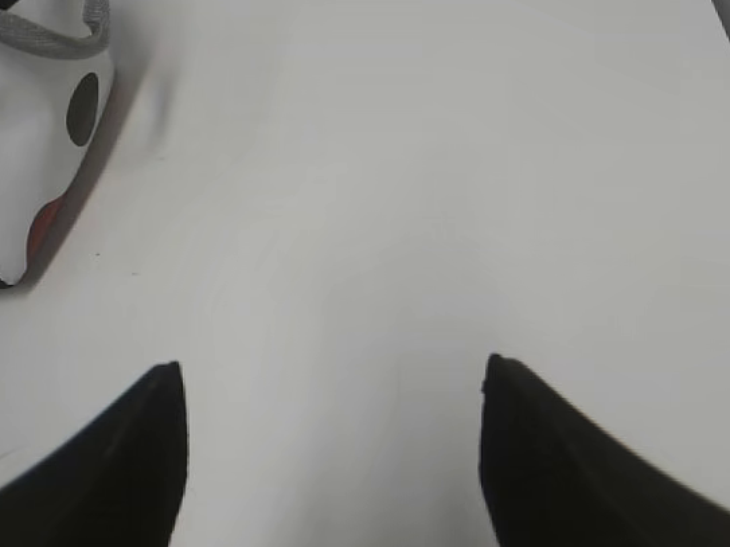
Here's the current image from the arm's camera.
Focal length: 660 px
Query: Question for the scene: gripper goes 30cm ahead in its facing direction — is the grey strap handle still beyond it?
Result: No
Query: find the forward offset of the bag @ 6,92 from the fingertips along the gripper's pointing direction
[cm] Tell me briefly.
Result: Approx. 27.1cm.
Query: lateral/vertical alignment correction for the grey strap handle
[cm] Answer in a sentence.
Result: The offset is 15.6cm left and 4.5cm up.
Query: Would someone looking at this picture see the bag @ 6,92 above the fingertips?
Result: Yes.
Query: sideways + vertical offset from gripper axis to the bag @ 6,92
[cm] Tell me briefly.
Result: 17.1cm left and 1.2cm up, roughly.
